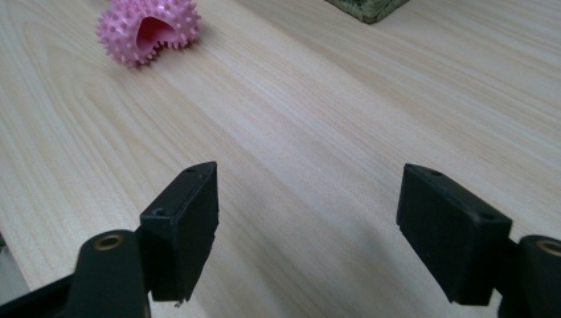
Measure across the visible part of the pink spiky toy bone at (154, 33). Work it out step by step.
True span ~ 5.4 cm
Edge pixels: (97, 33), (197, 33)
Apparent span = 197 - 97 = 100 px
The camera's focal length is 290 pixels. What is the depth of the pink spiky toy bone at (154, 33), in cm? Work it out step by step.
Depth = focal length * true span / apparent span = 290 * 5.4 / 100 = 15.7 cm
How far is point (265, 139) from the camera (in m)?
0.146
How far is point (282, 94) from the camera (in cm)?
16.0
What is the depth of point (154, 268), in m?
0.067
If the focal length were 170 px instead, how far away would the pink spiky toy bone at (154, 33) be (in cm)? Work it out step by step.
Depth = focal length * true span / apparent span = 170 * 5.4 / 100 = 9.2 cm
